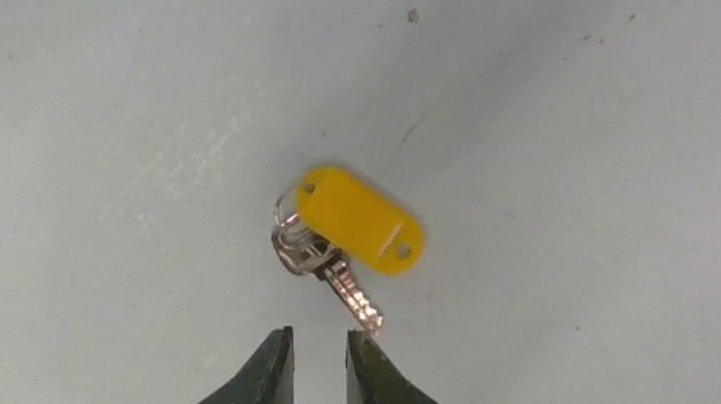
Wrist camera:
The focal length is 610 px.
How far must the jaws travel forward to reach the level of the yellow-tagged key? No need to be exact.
64 millimetres
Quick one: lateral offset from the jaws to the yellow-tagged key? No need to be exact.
right by 6 millimetres
